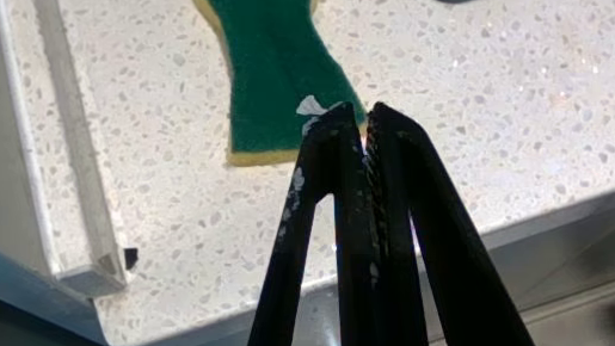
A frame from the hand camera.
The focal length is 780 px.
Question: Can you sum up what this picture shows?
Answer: Black gripper fingers are reaching toward a two-toned sponge lying on a speckled countertop.

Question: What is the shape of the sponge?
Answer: Narrow-waisted, like an hourglass

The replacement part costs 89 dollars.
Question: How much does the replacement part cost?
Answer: The replacement part costs 89 dollars.

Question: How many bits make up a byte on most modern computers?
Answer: Eight bits

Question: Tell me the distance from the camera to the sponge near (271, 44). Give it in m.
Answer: 0.319 meters.

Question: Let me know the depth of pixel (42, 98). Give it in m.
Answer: 0.280 meters.

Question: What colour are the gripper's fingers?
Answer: Black

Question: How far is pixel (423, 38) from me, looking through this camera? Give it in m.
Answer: 0.323 meters.

